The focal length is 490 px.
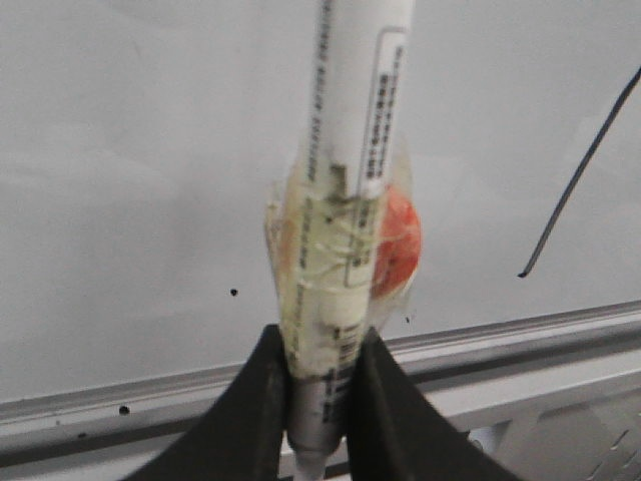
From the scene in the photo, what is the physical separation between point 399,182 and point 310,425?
75 millimetres

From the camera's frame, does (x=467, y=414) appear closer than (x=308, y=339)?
No

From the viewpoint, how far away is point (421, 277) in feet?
0.59

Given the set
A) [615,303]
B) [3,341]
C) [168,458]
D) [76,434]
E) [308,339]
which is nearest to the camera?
[168,458]

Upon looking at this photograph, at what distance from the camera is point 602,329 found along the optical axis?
240 millimetres

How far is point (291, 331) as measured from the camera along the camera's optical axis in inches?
3.65

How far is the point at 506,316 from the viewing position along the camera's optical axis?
0.699 ft

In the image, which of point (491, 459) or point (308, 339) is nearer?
point (491, 459)

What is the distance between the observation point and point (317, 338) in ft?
0.30

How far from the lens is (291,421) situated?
0.10 meters

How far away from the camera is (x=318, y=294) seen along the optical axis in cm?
8.7

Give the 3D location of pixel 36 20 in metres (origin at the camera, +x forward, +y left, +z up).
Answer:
(0.096, 0.055, 0.039)

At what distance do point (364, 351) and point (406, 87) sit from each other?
7.3 cm

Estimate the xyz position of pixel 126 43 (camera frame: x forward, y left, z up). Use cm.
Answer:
(10.4, 4.1, 3.7)

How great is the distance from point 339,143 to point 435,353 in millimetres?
154

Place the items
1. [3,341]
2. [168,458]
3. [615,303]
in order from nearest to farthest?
[168,458] → [3,341] → [615,303]

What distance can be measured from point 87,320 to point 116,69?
0.07 meters

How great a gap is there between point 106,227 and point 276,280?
0.06 m

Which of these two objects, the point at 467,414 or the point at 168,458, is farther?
the point at 467,414

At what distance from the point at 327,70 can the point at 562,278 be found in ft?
0.58

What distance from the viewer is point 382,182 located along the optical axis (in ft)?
0.26

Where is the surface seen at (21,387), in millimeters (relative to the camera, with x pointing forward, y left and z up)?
(148, 89, -49)

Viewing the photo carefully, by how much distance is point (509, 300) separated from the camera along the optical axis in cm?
20.7
